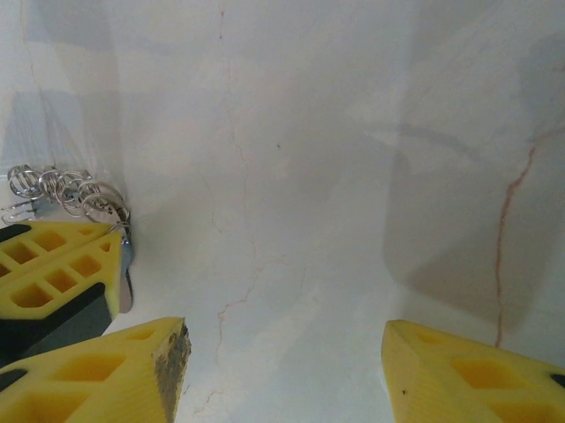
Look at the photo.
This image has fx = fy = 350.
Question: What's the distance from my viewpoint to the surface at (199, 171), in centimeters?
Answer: About 13.7 centimeters.

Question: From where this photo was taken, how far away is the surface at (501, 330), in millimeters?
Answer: About 82 millimeters.

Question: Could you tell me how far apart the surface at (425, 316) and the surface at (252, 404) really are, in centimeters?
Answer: About 10.1 centimeters.

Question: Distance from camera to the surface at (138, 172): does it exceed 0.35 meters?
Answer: No.

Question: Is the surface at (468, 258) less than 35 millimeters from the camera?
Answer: No.

